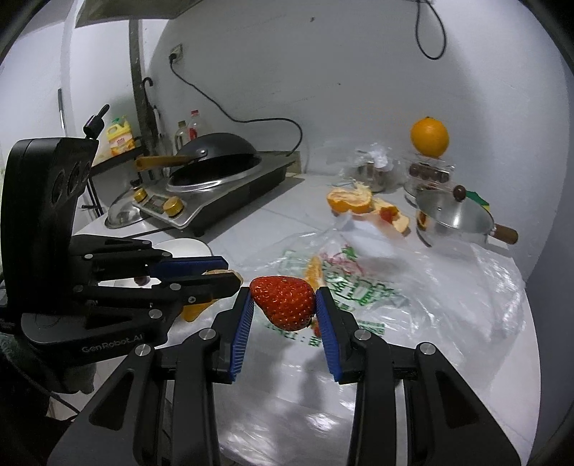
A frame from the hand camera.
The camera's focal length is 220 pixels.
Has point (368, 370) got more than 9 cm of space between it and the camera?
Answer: no
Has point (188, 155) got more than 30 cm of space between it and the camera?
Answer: yes
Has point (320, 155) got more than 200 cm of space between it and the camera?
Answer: no
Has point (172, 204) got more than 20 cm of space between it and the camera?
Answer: yes
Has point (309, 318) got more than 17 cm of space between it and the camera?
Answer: no
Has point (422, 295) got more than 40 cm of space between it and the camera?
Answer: no
